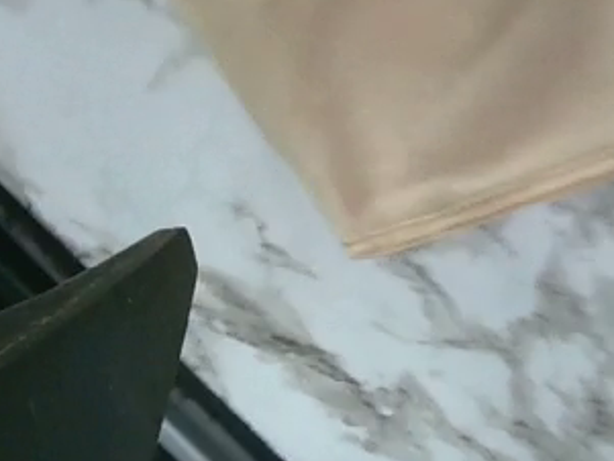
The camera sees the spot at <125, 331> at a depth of 12.7 cm.
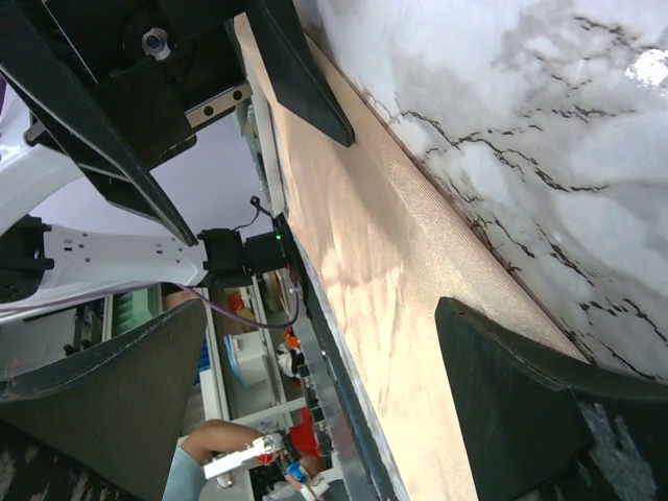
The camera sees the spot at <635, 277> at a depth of 7.3 cm.
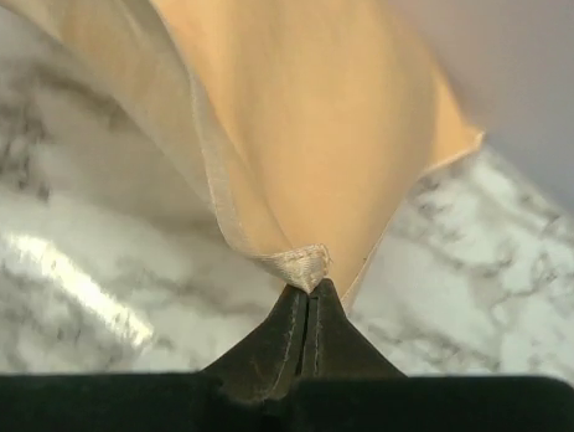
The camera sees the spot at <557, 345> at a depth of 43.4 cm.
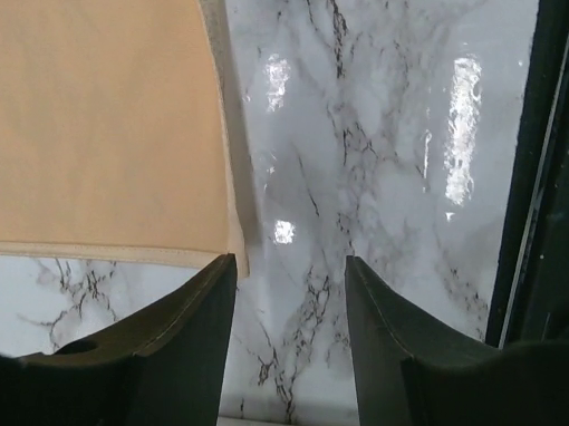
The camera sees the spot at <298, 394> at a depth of 21.6 cm.
